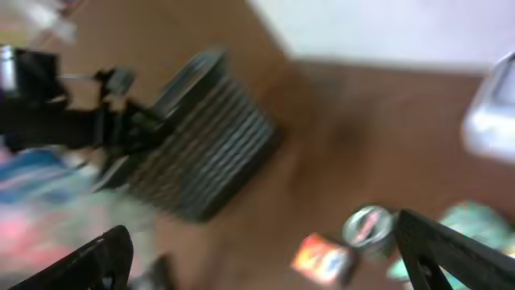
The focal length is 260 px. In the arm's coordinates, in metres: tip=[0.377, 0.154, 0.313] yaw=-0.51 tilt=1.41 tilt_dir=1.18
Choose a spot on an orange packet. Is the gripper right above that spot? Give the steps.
Orange packet: at (322, 259)
Where the gripper would land: below the picture
Gap right in the picture ≈ -0.077 m
Gap up in the picture ≈ 0.155 m
Picture right, in the arm's axes = (cos(yaw), sin(yaw)) = (cos(-0.51), sin(-0.51)) = (0.873, -0.488)
Picture up, in the arm's axes = (-sin(yaw), cos(yaw)) = (0.488, 0.873)
Move = gap right × picture right + gap up × picture up = -0.077 × (0.873, -0.488) + 0.155 × (0.488, 0.873) = (0.008, 0.173) m
Target = tip + move = (0.377, 0.154) + (0.008, 0.173) = (0.385, 0.327) m
Distance to move = √(0.008² + 0.173²) = 0.173 m
Lined up (within 0.02 m)? 0.173 ≥ 0.02, so no
